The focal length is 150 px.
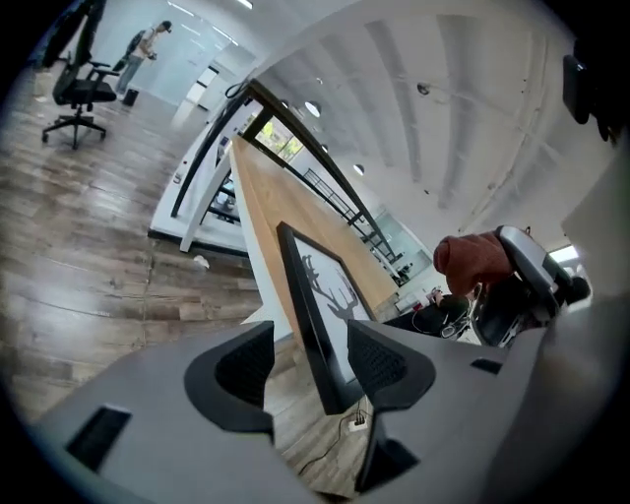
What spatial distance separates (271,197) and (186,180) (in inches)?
33.12

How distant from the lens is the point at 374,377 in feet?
0.239

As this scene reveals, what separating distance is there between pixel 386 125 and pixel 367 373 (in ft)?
18.888

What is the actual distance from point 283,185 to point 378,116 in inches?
210.79

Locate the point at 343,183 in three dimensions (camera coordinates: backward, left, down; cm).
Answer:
(-123.6, -25.1, -57.2)

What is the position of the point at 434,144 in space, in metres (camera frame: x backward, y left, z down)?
(-2.752, -3.112, -2.711)

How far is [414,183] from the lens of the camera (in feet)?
16.465

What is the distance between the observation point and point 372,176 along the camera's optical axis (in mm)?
6345

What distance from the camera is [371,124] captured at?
13.354 ft

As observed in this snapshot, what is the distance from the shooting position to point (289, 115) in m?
0.640

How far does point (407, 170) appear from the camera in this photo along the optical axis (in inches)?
188.09

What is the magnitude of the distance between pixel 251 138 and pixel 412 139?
4.890 metres

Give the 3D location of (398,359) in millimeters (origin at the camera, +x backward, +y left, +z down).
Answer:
(-68, -49, 65)

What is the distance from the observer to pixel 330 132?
645.4 centimetres

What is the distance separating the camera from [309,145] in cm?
84.8

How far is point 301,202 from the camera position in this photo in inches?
19.93
